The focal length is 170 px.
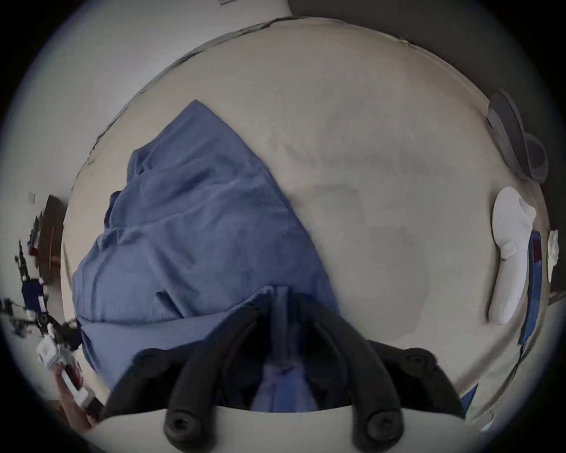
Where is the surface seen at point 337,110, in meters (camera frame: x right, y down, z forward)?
(0.054, -0.116, 0.136)

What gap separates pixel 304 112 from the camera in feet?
0.471

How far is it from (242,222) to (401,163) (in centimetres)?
14.4

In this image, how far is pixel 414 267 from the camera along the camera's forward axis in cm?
9.4

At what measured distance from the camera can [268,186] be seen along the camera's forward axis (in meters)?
0.133

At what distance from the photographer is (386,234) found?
102 mm

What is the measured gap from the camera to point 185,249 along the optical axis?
0.147 m

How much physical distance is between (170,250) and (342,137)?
0.653 feet

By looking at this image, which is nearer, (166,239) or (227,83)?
(166,239)

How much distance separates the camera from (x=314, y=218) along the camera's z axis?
0.388ft

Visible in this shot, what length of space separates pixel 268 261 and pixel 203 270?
65 millimetres

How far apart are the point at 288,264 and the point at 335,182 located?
0.070m

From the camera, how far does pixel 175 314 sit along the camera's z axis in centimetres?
13.6

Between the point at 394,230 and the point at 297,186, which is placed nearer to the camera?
the point at 394,230

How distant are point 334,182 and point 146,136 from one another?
352mm

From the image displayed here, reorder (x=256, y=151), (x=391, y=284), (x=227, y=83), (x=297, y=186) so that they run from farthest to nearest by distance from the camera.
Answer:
(x=227, y=83) → (x=256, y=151) → (x=297, y=186) → (x=391, y=284)

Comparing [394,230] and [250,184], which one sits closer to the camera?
[394,230]

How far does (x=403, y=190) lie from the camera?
0.347 feet

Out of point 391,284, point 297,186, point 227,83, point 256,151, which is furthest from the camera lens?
point 227,83

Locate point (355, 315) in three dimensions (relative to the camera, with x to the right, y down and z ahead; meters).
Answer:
(0.050, 0.061, 0.098)

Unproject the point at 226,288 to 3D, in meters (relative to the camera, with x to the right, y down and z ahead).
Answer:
(-0.047, 0.052, 0.129)

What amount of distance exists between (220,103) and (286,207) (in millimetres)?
190

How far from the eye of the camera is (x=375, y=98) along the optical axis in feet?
0.432
